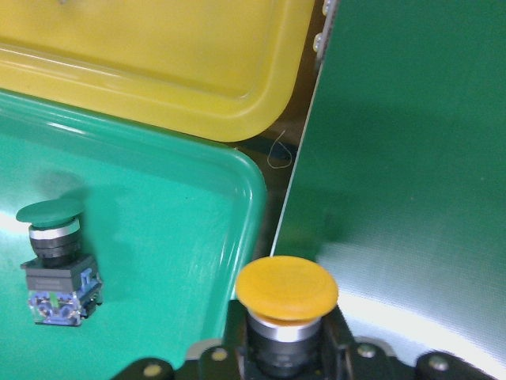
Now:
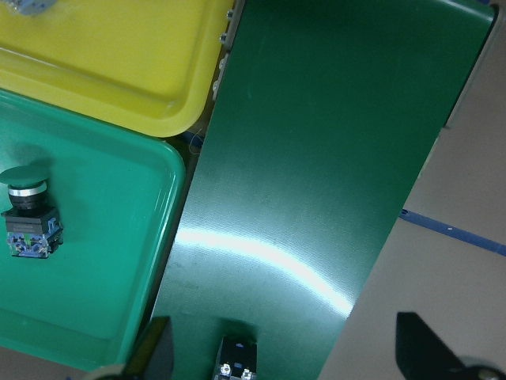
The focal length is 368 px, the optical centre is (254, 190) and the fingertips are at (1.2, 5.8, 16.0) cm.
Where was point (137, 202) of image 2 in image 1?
[199, 242]
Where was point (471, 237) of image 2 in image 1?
out of view
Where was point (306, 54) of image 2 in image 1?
out of view
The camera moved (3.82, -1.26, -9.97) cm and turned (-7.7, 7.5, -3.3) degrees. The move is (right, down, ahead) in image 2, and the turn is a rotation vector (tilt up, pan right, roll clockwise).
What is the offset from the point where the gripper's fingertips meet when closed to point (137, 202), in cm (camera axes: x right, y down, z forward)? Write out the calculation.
In image 1: (199, 242)
Lens distortion: small
With the camera's turn undone = (199, 242) rotated by (7.7, -7.5, 3.3) degrees = (148, 188)
Disparity in y = 188 − 202 = -14 px
Pixels from centre = 188 − 190 = -2 px
Depth = (focal length × move down − pixels from centre × move ahead) ÷ disparity = (368 × (-1.26) − (-2) × (-9.97)) ÷ (-14) = (-463.68 − 19.94) ÷ (-14) = -483.62 ÷ (-14) = 34.5 cm
Right of the camera = (x − centre x) × depth ÷ focal length = (137 − 254) × 34.5 ÷ 368 = -11.0 cm
Down from the camera = (y − centre y) × depth ÷ focal length = (202 − 190) × 34.5 ÷ 368 = 1.1 cm
Offset = (right, down, depth) − fingertips = (-11.0, 1.1, 34.5) − (1.2, 5.8, 16.0) = (-12.2, -4.7, 18.5) cm
Between the fingers? no
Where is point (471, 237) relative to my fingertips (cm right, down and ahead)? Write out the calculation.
In image 1: out of view, so can't triangulate
Estimated depth ≈ 34.7 cm
Right of the camera = (x − centre x) × depth ÷ focal length = (471 − 254) × 34.7 ÷ 368 = 20.5 cm
Down from the camera = (y − centre y) × depth ÷ focal length = (237 − 190) × 34.7 ÷ 368 = 4.4 cm
Offset = (right, down, depth) − fingertips = (20.5, 4.4, 34.7) − (1.2, 5.8, 16.0) = (19.3, -1.4, 18.7) cm
Between the fingers? no
